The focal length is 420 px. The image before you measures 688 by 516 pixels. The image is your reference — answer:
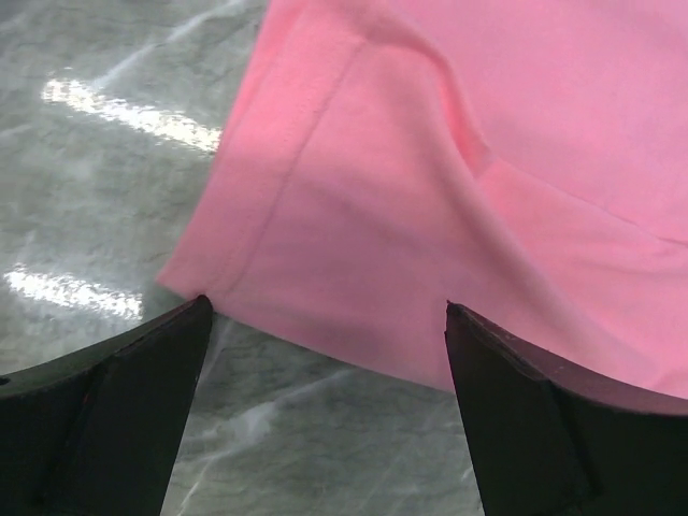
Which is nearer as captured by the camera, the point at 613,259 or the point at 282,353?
the point at 282,353

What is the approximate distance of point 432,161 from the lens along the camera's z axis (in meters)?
0.16

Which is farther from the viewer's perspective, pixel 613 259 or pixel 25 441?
pixel 613 259

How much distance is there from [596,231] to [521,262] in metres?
0.04

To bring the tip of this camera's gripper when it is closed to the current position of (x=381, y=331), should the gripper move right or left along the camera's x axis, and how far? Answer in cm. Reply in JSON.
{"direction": "right", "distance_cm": 2.1}

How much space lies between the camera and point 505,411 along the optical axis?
95mm

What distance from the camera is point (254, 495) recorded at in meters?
0.17

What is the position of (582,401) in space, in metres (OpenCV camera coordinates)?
(0.038, 0.022, 0.066)

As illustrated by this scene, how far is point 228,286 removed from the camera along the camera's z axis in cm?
15.3

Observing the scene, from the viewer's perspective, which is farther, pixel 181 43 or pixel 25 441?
pixel 181 43

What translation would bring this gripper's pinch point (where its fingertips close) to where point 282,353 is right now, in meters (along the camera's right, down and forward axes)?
(-0.017, 0.018, 0.013)

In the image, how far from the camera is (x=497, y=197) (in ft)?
0.56

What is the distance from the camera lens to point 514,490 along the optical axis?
9.0 cm

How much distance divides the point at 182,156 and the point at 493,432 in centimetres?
12.7

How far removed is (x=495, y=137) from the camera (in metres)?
0.17

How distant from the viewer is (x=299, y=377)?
0.17m

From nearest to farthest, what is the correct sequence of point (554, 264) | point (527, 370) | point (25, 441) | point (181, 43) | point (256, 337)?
point (25, 441), point (527, 370), point (181, 43), point (256, 337), point (554, 264)

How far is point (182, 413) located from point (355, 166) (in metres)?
0.10

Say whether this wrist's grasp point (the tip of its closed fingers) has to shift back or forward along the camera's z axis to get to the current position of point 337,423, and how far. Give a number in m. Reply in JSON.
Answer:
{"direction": "forward", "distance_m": 0.023}

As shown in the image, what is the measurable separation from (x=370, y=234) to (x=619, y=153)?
116 mm

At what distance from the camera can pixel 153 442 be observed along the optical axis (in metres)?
0.11

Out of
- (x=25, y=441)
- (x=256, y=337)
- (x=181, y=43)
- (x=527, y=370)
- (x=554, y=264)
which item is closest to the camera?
(x=25, y=441)

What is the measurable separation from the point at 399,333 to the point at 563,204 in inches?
3.49

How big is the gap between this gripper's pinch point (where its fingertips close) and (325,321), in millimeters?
16

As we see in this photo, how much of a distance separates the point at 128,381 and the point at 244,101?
0.10m

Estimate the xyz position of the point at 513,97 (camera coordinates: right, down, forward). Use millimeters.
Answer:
(67, -64, 165)

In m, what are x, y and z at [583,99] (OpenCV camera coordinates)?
(0.099, -0.066, 0.171)
